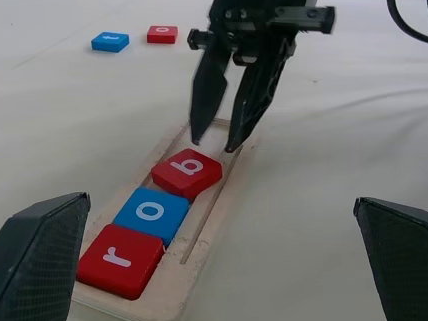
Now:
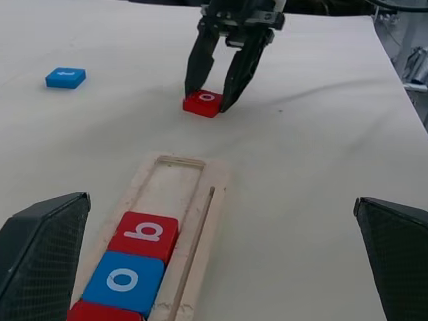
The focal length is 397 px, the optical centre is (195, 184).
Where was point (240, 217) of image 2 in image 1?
[262, 173]
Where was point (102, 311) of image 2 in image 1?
[127, 237]
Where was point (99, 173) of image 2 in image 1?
[135, 126]
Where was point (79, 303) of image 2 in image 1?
[109, 225]
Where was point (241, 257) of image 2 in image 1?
[259, 207]
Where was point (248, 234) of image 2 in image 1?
[268, 188]
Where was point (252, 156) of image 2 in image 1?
[281, 121]
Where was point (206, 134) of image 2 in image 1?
hidden
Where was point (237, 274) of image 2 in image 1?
[253, 220]
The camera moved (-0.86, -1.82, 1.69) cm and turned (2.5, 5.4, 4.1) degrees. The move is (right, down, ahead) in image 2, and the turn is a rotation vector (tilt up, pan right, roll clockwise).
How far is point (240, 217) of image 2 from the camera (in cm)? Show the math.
Match in image 1: (262, 173)
Lens distortion: small
Without the rotation = (262, 173) rotated by (-2.5, -5.4, -4.1) degrees = (224, 187)
Parallax in y = 187 − 217 = -30 px
Pixels from centre = 187 − 184 = 3 px
Depth = (focal length × move down − pixels from centre × move ahead) ÷ parallax = (397 × (-1.82) − 3 × 1.69) ÷ (-30) = (-722.54 − 5.07) ÷ (-30) = -727.61 ÷ (-30) = 24.3 cm
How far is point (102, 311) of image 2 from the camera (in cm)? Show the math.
Match in image 1: (127, 237)
Lens distortion: small
Without the rotation = (127, 237) rotated by (-2.5, -5.4, -4.1) degrees = (92, 262)
Parallax in y = 262 − 311 = -49 px
Pixels from centre = 262 − 184 = 78 px
Depth = (focal length × move down − pixels from centre × move ahead) ÷ parallax = (397 × (-1.82) − 78 × 1.69) ÷ (-49) = (-722.54 − 131.82) ÷ (-49) = -854.36 ÷ (-49) = 17.4 cm
